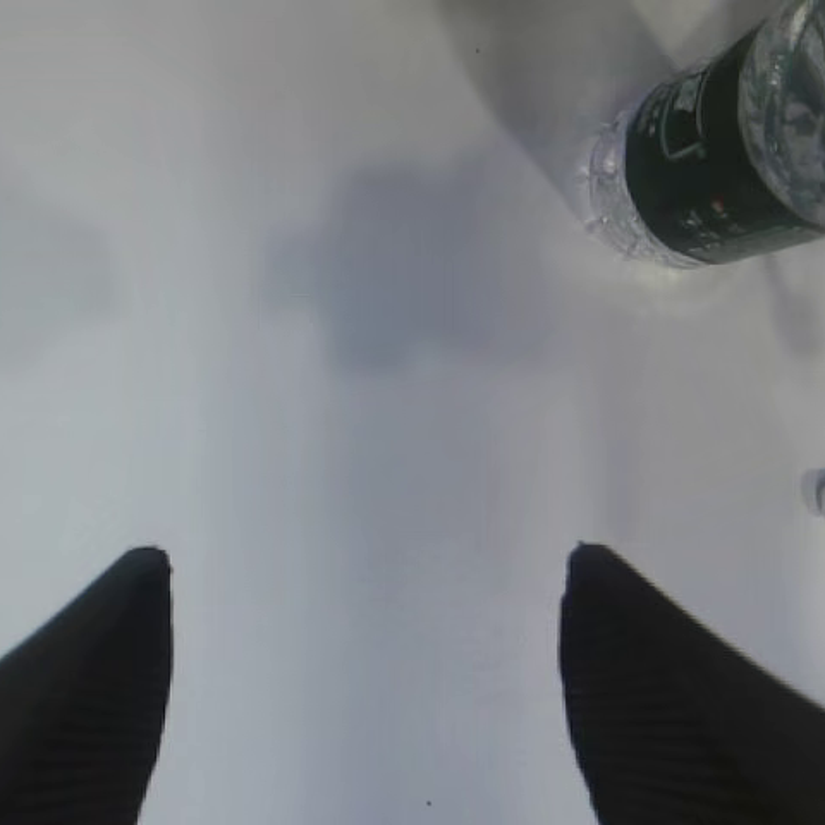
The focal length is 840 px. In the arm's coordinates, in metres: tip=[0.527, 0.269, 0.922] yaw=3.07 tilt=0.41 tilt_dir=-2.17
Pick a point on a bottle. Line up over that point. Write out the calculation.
Bottle: at (767, 150)
Spot straight below the gripper: (261, 474)
Gap right in the image ~ 0.110 m
Gap up in the image ~ 0.086 m
Image right, in the arm's axes = (cos(yaw), sin(yaw)) = (cos(3.07), sin(3.07)) = (-0.997, 0.072)
Image up, in the arm's axes = (-sin(yaw), cos(yaw)) = (-0.072, -0.997)
Move = gap right * image right + gap up * image up = 0.110 * (-0.997, 0.072) + 0.086 * (-0.072, -0.997) = (-0.116, -0.078) m
New position = tip + move = (0.527, 0.269) + (-0.116, -0.078) = (0.411, 0.191) m
Length of the move = sqrt((-0.116)**2 + (-0.078)**2) = 0.140 m
Already lined up (within 0.02 m)? 0.140 >= 0.02, so no
